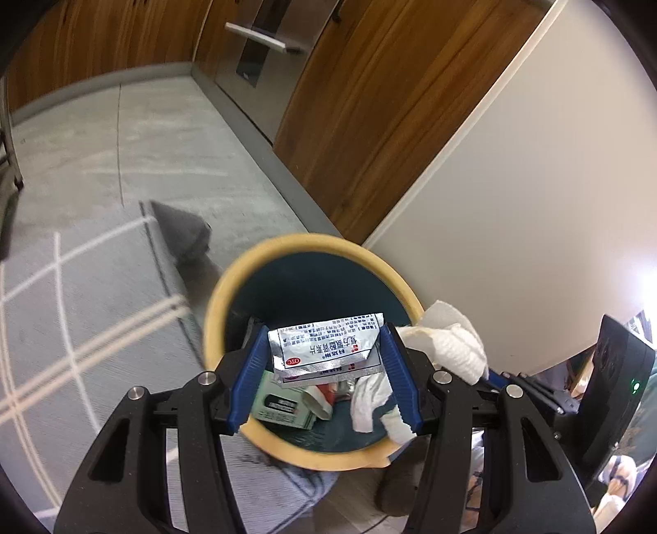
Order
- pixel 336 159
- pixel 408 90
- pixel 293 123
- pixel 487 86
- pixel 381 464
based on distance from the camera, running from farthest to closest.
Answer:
pixel 293 123
pixel 336 159
pixel 408 90
pixel 487 86
pixel 381 464

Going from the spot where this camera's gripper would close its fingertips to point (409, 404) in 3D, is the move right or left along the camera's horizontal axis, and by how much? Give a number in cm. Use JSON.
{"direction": "right", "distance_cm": 2.7}

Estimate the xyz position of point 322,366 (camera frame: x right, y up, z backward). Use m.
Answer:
(-0.001, -0.045, -0.111)

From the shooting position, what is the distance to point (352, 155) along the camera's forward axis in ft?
1.534

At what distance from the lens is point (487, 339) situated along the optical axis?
272 mm

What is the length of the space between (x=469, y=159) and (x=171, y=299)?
1.131 feet

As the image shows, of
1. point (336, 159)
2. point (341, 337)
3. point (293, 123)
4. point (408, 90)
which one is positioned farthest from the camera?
point (293, 123)

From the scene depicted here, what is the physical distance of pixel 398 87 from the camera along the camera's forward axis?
0.337m

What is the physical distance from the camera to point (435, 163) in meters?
0.259

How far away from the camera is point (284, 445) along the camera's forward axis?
0.162 meters

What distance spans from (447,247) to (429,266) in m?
0.037

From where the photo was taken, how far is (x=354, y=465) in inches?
6.64

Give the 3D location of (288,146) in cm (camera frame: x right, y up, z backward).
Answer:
(-9.4, 31.7, -59.5)

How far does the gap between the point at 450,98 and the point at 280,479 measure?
1.710 feet

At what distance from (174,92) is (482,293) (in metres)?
1.409

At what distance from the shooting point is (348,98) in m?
0.416

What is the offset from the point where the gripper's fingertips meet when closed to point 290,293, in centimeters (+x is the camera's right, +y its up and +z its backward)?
(-4.8, 0.2, -21.5)

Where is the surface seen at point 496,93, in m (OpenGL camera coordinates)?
(0.179, 0.185, -0.169)

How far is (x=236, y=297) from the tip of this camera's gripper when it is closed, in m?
0.131

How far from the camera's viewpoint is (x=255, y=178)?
706 millimetres

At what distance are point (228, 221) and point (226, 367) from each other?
0.561 metres

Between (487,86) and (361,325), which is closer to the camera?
(361,325)

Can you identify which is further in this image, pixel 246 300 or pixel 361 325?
pixel 246 300

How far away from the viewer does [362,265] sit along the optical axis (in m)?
0.317

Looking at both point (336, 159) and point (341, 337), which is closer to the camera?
point (341, 337)

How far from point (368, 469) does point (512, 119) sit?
59.8 cm

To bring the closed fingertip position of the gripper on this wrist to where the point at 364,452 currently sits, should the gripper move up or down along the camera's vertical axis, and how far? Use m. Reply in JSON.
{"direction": "down", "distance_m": 0.129}
